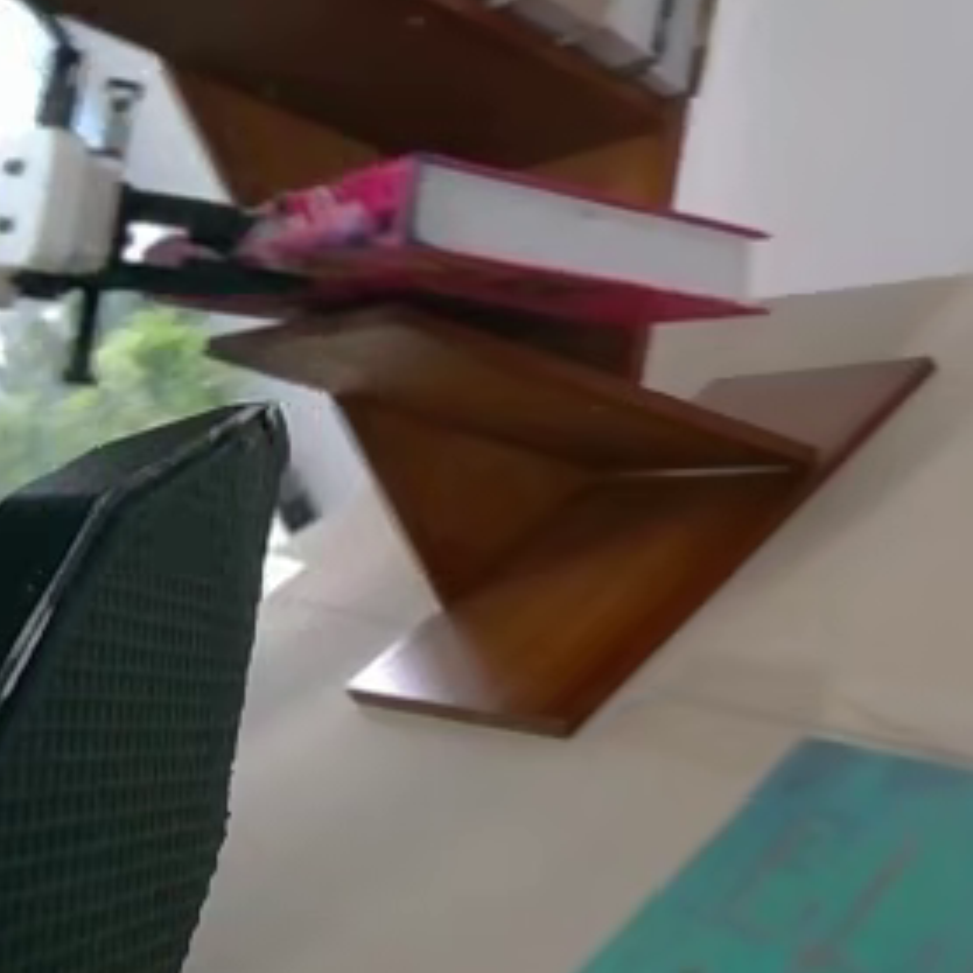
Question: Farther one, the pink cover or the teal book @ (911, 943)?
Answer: pink cover

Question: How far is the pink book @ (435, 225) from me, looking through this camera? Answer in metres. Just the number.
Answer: 0.455

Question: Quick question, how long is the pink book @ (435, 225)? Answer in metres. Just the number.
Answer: 0.190

